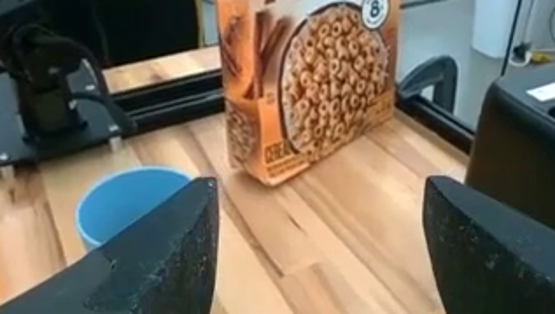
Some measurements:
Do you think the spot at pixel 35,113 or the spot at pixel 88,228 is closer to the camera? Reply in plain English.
The spot at pixel 88,228, it seems.
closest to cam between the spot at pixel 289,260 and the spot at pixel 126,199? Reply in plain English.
The spot at pixel 126,199 is closest.
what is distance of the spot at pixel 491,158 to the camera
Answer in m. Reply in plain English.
0.370 metres, roughly.
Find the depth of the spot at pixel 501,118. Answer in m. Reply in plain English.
I'd estimate 0.353 metres.
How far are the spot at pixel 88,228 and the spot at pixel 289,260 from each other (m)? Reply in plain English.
0.166 metres
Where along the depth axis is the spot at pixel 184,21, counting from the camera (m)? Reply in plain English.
About 1.536 metres from the camera.
